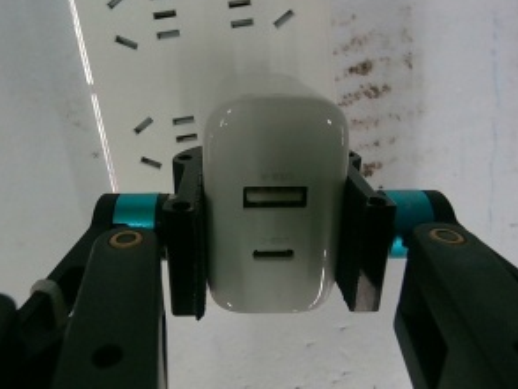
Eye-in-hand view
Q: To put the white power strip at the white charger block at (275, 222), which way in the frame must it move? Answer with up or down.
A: down
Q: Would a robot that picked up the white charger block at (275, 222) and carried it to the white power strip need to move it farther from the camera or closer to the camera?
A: farther
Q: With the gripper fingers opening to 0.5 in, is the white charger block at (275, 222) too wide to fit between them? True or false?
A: true
